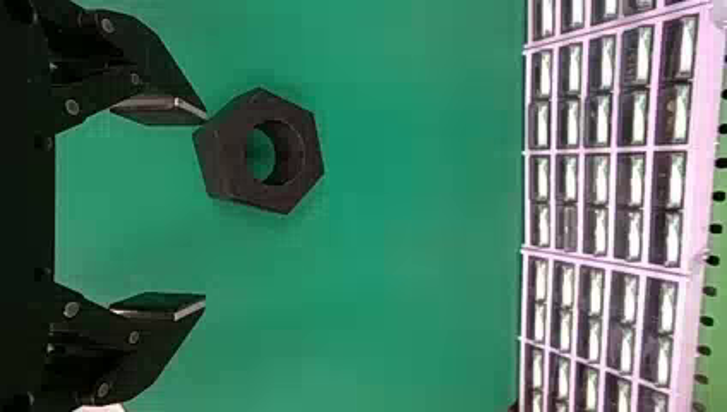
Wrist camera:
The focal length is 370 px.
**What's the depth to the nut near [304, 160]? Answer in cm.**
29.7 cm

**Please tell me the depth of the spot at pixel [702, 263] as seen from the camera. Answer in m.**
0.549 m

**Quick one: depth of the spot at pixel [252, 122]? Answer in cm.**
26.9 cm

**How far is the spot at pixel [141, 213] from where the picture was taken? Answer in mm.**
278 mm

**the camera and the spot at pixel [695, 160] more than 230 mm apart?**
Yes

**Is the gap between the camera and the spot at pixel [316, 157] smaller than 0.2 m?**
No

